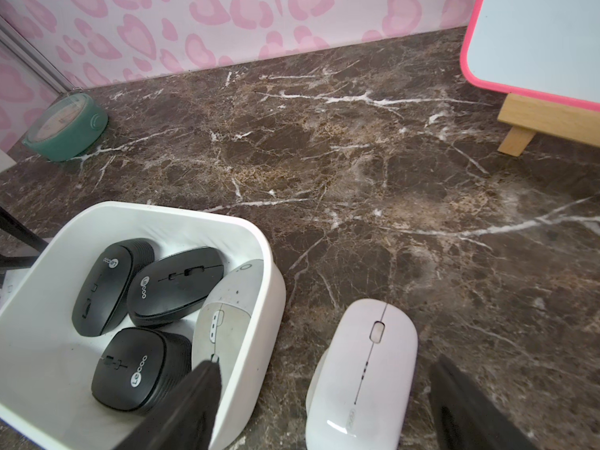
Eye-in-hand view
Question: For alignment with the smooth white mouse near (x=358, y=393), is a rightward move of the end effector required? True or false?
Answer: true

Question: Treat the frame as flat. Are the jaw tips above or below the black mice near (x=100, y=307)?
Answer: below

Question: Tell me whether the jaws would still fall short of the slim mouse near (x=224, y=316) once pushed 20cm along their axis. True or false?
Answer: false

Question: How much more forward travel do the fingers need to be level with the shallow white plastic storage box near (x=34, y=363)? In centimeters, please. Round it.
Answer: approx. 9cm

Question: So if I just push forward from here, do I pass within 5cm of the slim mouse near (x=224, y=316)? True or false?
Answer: false

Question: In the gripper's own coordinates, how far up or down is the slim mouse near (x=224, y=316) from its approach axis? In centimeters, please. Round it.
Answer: down: 6cm

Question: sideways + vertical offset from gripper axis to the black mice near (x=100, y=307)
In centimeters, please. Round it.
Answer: left: 21cm; down: 9cm

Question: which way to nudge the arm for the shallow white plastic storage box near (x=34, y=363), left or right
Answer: left

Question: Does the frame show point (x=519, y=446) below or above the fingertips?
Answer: below

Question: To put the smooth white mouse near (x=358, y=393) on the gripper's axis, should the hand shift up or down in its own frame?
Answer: down

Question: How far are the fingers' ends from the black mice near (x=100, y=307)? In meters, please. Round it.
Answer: approx. 0.27m

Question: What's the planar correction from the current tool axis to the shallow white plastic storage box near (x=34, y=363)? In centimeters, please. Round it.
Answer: left: 24cm; down: 11cm

